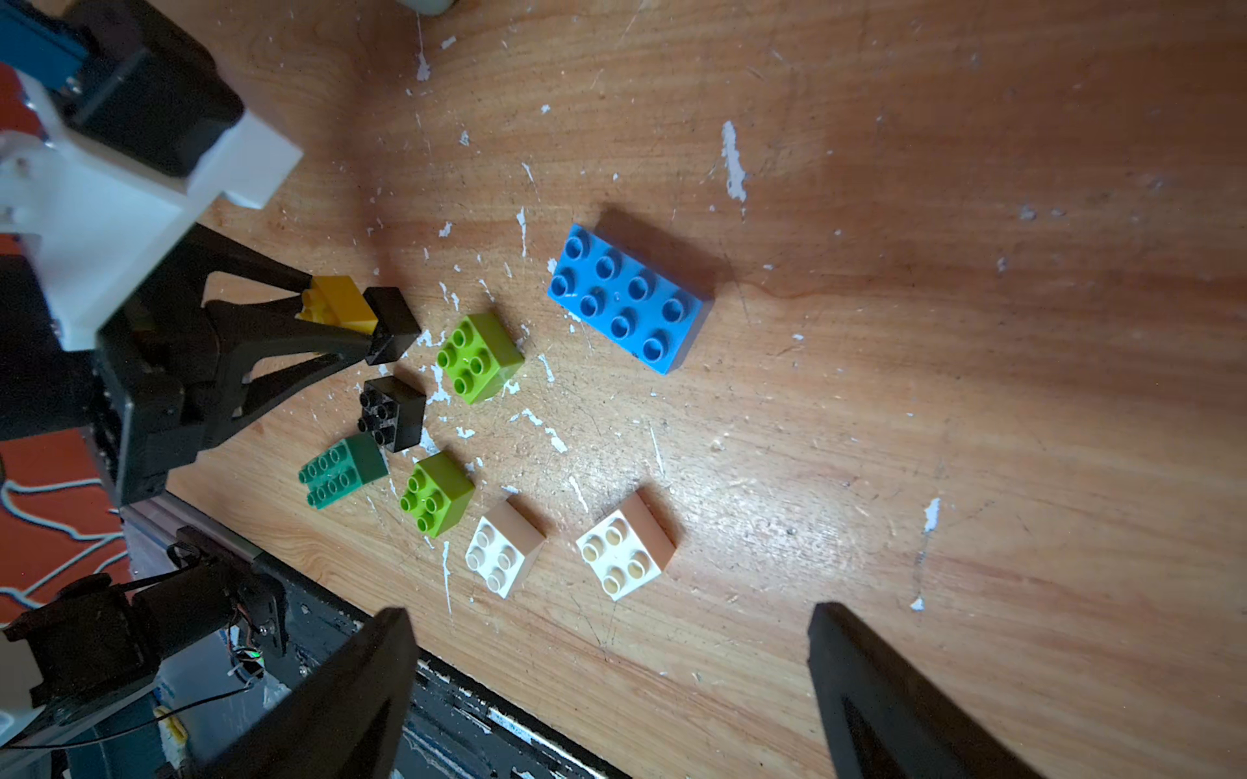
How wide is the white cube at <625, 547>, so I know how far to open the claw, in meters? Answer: 0.036 meters
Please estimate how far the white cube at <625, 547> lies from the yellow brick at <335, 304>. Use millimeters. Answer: 193 millimeters
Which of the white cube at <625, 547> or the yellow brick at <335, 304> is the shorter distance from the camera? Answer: The white cube
